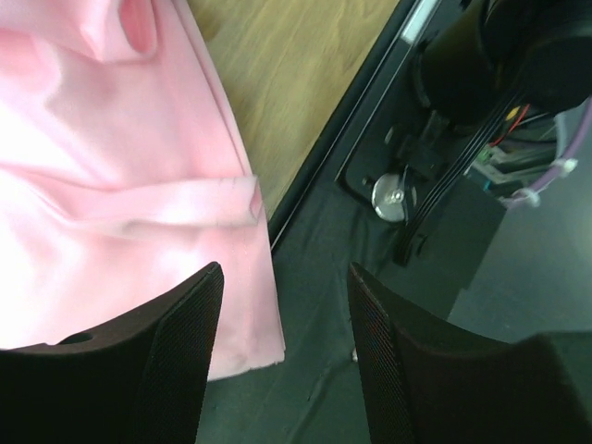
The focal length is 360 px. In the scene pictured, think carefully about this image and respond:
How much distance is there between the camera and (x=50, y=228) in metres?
0.180

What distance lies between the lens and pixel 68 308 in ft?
0.596

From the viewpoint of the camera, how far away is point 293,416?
208 mm

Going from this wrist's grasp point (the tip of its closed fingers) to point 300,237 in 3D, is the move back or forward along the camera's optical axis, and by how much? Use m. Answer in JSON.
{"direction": "forward", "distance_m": 0.065}

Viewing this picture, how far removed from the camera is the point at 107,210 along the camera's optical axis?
0.561 feet

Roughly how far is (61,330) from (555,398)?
20.8 centimetres

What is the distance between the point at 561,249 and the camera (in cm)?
26.2

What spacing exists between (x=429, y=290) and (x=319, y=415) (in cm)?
10.2

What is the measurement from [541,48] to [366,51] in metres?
0.123

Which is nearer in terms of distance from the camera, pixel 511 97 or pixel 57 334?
pixel 511 97

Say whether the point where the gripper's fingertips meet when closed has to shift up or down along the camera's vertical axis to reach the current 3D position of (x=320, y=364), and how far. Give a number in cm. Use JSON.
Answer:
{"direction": "down", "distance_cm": 6.3}

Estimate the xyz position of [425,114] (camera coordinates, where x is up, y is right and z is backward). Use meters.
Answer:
(0.071, 0.081, -0.229)

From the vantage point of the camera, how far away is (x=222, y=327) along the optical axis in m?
0.194

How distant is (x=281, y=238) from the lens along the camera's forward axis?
212mm

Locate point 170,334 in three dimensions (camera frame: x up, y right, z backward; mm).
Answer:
(-27, -32, -90)

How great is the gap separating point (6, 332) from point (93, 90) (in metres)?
0.126

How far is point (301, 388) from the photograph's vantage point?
20.9cm

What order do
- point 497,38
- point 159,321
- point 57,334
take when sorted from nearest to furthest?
point 159,321, point 497,38, point 57,334

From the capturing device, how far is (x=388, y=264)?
0.226 meters

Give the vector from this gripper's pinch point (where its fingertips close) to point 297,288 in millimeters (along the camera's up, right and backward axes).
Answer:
(-17, 6, -63)

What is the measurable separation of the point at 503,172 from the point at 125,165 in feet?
0.802

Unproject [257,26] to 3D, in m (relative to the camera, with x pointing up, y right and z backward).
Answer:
(0.119, -0.024, -0.214)

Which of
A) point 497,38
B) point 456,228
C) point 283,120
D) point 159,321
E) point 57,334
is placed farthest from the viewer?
point 456,228

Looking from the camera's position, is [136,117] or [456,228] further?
[456,228]

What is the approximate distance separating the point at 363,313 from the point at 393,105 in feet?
0.518

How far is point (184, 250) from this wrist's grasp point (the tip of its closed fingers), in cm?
7.2
